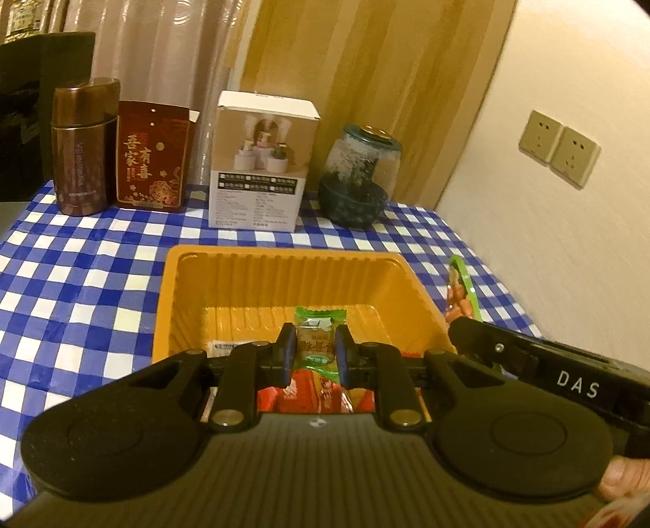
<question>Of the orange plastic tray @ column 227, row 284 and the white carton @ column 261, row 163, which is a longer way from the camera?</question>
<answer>the white carton</answer>
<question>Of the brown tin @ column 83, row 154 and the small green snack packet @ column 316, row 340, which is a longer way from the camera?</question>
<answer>the brown tin</answer>
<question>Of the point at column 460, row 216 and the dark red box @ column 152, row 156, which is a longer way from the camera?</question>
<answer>the point at column 460, row 216</answer>
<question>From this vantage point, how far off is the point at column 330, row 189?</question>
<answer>about 49.6 centimetres</answer>
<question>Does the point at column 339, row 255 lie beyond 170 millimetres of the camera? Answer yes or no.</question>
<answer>yes</answer>
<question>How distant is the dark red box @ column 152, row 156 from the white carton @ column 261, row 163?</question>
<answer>about 16.0 centimetres</answer>
